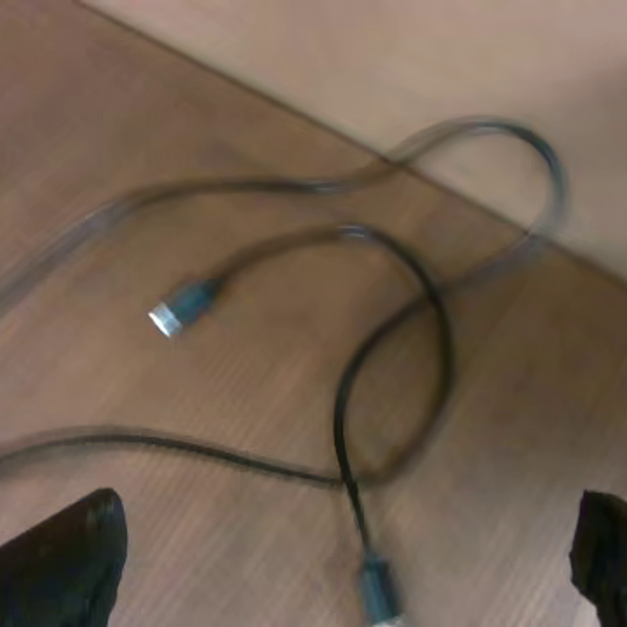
> What's the horizontal offset of the small plug near (180, 310) from the tool tip in this view? Report lengths in inches. Roughly is fine. Tell me briefly.
Roughly 3 inches left for the small plug near (180, 310).
> Would moving the gripper 2.7 inches in its pointing direction leave it still before the small plug near (180, 310)?
Yes
